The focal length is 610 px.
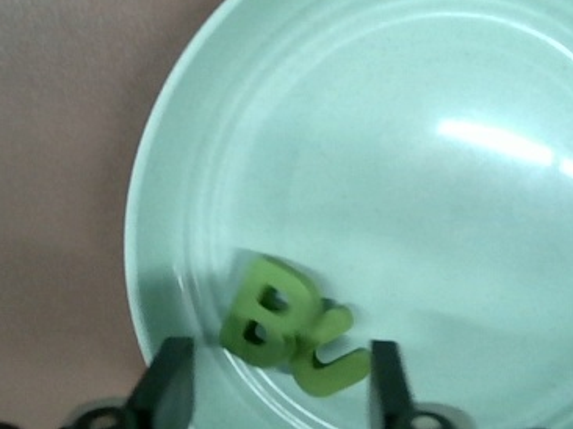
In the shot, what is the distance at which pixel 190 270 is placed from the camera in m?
0.187

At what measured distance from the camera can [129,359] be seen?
0.670 feet

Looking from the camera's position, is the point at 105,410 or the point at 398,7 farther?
the point at 398,7

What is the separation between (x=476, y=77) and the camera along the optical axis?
187mm

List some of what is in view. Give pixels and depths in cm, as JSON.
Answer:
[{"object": "green plate", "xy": [470, 90], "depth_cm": 18.8}]

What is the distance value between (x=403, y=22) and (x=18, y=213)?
13.3 cm

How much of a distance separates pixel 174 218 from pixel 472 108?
9.9 cm

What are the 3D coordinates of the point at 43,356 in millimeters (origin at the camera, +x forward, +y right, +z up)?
(203, -78, -45)

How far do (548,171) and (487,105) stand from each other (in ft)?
0.100

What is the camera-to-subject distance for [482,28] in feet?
0.601

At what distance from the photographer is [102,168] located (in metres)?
0.191

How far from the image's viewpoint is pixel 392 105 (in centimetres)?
18.8

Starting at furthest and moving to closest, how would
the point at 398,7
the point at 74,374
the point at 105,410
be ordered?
1. the point at 74,374
2. the point at 398,7
3. the point at 105,410

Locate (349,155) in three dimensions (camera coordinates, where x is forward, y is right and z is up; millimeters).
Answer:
(191, 20, 19)

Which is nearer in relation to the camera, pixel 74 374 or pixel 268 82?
pixel 268 82

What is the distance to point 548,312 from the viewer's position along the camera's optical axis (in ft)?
0.669

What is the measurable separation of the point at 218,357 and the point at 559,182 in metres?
0.123

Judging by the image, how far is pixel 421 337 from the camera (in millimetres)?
203
